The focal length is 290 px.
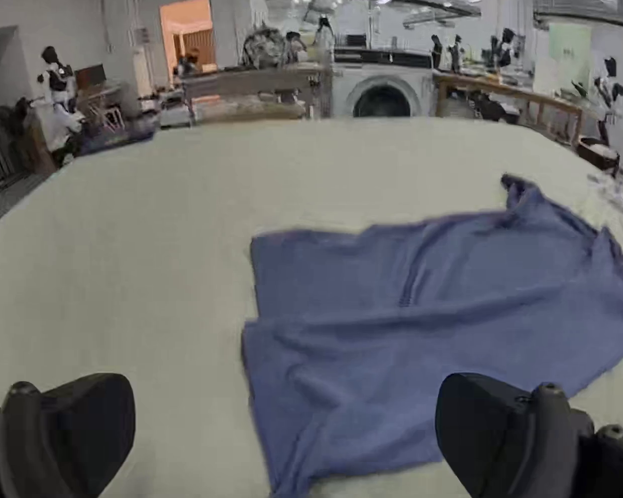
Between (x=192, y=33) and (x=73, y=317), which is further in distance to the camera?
(x=192, y=33)

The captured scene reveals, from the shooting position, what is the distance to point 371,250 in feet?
1.305

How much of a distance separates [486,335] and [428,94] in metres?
1.560

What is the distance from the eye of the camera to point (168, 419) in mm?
213

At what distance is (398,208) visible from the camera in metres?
0.491

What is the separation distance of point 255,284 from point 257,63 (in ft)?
5.124

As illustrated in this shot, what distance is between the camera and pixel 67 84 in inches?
85.70

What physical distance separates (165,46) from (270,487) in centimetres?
698.7

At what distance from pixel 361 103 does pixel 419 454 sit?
5.260 ft

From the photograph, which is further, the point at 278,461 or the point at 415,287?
the point at 415,287

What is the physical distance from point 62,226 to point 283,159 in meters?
0.528

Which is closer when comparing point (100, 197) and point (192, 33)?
point (100, 197)

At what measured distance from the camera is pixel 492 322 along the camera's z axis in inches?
11.90

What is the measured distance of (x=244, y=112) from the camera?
1.787m

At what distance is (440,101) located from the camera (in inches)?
59.48

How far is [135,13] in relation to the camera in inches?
141.85

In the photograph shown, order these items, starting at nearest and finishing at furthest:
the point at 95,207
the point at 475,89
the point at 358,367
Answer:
the point at 358,367
the point at 95,207
the point at 475,89

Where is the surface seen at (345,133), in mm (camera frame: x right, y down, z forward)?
(114, -371, 870)

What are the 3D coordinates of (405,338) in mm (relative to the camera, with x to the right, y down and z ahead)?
(104, 98, 294)

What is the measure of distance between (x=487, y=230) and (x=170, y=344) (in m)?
0.504

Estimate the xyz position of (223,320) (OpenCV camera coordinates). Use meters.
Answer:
(-0.098, 0.081, 0.306)

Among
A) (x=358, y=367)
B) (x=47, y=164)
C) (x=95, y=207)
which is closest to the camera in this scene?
(x=358, y=367)

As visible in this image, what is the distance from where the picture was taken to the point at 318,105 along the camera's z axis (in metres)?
1.585
